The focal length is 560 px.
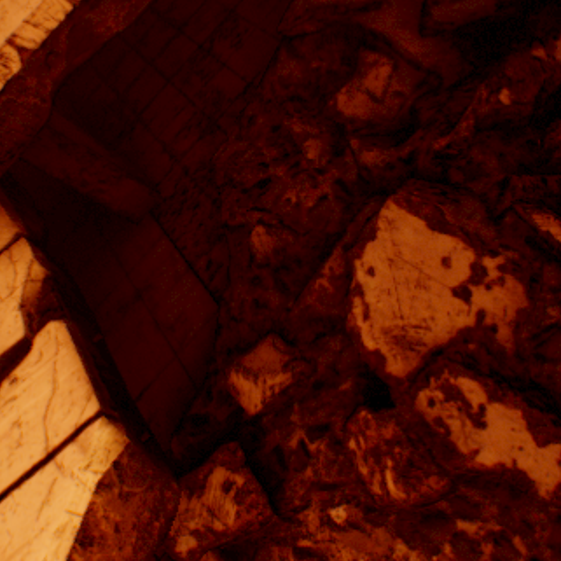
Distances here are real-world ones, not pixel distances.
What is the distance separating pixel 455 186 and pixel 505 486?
1609 mm

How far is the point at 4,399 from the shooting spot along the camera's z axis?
91.1 inches

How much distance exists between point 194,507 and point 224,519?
8.4 inches

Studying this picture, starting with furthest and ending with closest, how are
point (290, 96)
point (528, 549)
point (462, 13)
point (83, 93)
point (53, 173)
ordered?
point (83, 93)
point (53, 173)
point (290, 96)
point (462, 13)
point (528, 549)

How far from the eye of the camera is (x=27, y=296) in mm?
2556

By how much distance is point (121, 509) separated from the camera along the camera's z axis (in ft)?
6.96

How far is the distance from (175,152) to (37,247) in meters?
3.27

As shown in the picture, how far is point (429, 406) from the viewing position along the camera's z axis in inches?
127

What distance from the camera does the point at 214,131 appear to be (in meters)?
5.61

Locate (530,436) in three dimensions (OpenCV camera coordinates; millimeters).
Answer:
(1216, 721, 2964)

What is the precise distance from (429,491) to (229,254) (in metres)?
2.33

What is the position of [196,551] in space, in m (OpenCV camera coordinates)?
(-0.53, 1.61, 3.80)

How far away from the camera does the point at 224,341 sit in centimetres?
436

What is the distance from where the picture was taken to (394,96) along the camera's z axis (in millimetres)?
3951

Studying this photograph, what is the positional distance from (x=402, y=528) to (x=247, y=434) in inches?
45.3

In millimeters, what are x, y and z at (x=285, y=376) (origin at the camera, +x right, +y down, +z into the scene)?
(29, 585, 3817)

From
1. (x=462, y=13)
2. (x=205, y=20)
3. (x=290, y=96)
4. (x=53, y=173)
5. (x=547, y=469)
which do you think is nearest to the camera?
(x=547, y=469)

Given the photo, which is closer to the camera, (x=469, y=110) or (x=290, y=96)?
(x=469, y=110)

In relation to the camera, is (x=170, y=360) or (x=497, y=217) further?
(x=170, y=360)

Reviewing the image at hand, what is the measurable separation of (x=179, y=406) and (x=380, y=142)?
266 cm

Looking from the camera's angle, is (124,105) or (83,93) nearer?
(124,105)

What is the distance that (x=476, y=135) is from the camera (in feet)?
10.5

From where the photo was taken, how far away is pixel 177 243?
5.36 metres
